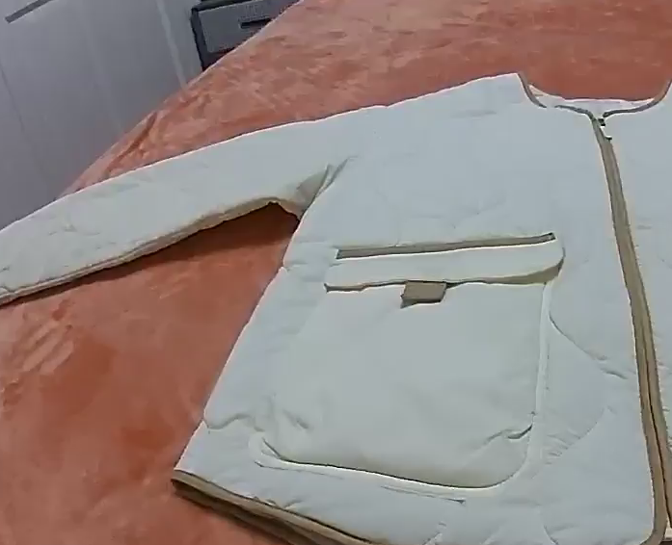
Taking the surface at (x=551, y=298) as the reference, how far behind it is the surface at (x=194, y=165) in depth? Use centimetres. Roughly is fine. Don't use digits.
twenty-six centimetres
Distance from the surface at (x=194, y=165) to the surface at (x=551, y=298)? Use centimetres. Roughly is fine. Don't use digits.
forty centimetres
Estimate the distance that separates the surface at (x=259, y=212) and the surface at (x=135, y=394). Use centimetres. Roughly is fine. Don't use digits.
twenty-two centimetres
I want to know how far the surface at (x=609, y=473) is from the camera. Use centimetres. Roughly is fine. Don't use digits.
twenty-four centimetres
